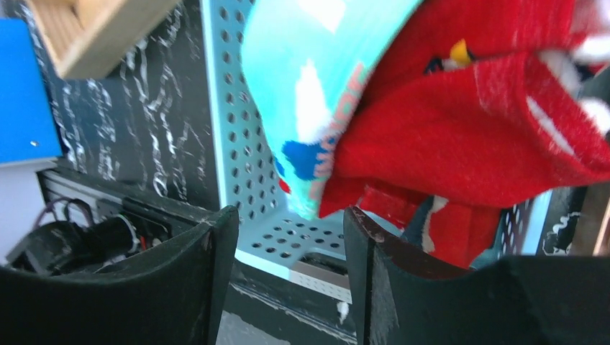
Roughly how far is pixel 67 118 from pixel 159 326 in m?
0.61

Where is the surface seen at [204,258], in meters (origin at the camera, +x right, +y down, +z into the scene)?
(-0.031, 0.025, 0.095)

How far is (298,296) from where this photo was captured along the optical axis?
0.36 metres

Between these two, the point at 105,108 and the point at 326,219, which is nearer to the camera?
the point at 326,219

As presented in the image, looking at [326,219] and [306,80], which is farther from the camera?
[326,219]

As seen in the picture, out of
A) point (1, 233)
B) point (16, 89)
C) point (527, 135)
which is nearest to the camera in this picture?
point (527, 135)

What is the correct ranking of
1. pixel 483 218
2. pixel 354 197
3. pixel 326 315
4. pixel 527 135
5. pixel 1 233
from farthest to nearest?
pixel 1 233 → pixel 326 315 → pixel 354 197 → pixel 483 218 → pixel 527 135

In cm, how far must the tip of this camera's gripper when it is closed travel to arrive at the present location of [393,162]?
5.8

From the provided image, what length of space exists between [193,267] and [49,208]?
2.294 feet

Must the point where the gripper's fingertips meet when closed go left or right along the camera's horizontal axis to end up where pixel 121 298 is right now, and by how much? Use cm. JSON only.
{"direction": "left", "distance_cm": 2.3}

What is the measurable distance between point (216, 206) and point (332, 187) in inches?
7.82

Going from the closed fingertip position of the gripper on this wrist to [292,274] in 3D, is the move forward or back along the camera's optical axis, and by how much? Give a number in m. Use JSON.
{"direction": "forward", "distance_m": 0.087}

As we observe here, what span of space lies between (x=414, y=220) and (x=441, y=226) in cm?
3.5

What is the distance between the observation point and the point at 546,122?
0.357 feet

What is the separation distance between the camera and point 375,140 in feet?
0.52

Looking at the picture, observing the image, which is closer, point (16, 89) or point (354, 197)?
point (354, 197)

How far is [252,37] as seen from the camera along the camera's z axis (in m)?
0.16

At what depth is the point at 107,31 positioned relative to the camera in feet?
1.11

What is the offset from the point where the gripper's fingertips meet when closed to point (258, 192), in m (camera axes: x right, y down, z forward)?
(-0.035, -0.002, 0.134)

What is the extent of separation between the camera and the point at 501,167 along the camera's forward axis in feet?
0.44

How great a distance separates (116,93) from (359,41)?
0.42m

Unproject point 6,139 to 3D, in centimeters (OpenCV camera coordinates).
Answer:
(-50.1, -6.1, 51.7)

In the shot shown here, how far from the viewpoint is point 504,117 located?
110 millimetres

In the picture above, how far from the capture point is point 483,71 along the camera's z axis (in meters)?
0.10

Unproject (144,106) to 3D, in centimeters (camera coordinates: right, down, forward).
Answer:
(-21.3, -9.2, 41.0)

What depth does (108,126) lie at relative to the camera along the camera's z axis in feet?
1.54

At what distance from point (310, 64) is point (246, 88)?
12.0cm
